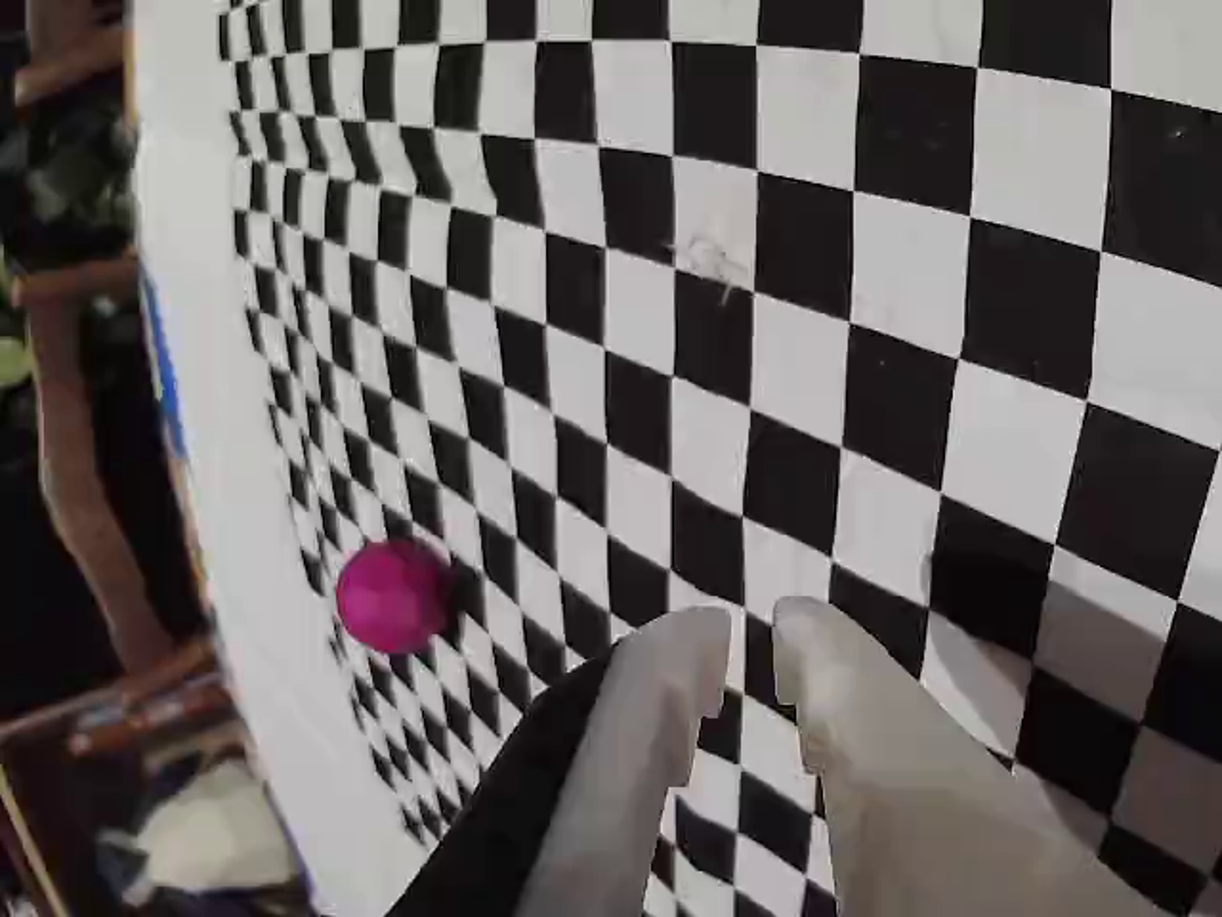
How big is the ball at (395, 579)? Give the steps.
Actual span ≈ 3.4 cm
Opposite edges: (395, 537), (395, 654)
Span in the image = 654 − 537 = 117 px
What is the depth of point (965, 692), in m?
0.154
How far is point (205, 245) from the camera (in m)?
0.409
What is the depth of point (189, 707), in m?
1.145
